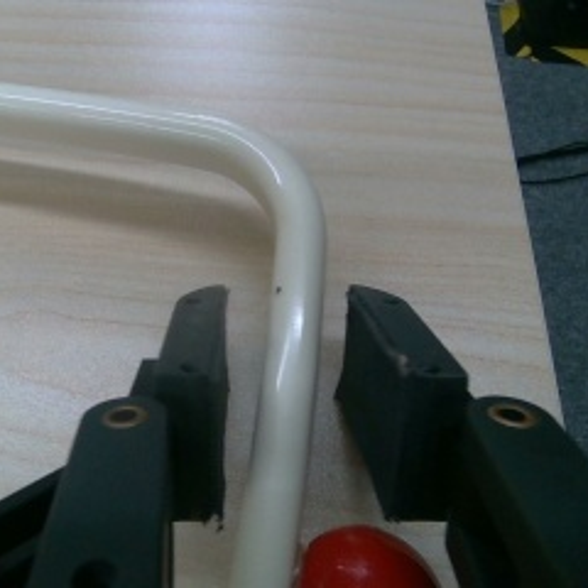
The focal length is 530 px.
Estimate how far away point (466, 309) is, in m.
0.119
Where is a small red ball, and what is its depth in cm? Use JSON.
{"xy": [361, 559], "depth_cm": 6.5}
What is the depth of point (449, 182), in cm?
13.6
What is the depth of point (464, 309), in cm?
11.9
